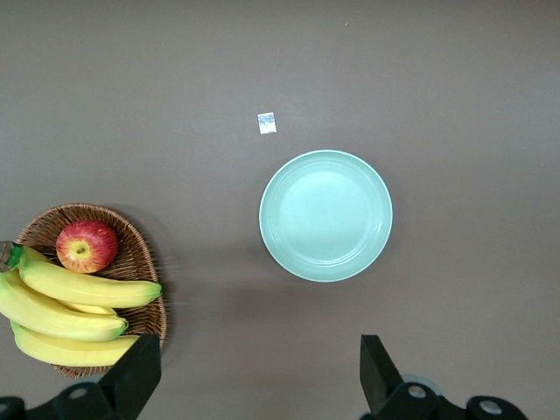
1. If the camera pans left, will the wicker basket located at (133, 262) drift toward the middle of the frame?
yes
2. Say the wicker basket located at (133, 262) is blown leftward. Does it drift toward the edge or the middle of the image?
the edge
